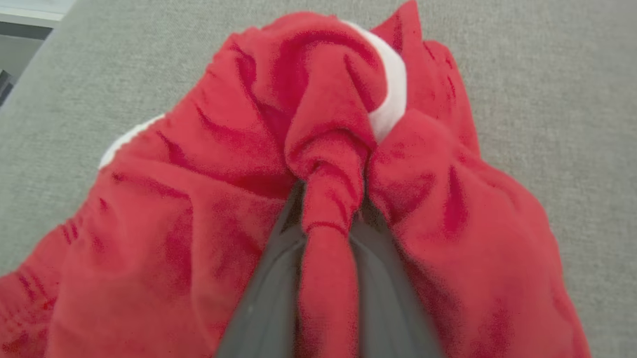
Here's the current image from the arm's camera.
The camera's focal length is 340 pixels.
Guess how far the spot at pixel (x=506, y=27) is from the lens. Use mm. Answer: It's 153mm away.
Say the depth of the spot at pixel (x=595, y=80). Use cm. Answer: It's about 13.9cm away.
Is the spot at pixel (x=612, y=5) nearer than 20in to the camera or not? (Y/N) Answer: Y
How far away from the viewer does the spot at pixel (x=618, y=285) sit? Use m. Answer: 0.105m, roughly.
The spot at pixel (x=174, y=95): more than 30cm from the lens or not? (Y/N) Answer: N
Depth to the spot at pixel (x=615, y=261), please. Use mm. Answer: Maybe 108mm.
